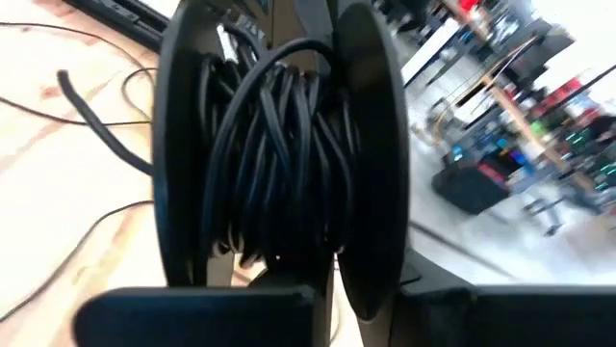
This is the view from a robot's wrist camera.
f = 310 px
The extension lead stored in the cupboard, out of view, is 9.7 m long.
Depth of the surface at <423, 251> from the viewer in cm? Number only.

195.3

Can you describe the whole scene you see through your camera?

A black spool wound with black cable is in the middle of the view, above a pale wooden-looking surface with a few thin dark cables on it. To the right, the background is a blurry, cluttered room with a light floor and many colourful items. Dark parts of the gripper show along the bottom edge.

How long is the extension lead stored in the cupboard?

The extension lead in the cupboard is 9.7 m long.

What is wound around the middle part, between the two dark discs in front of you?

Black cable is wound between the two discs.

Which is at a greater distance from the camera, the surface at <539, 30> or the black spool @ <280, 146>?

surface at <539, 30>

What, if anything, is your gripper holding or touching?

Apparently the black spool of cable

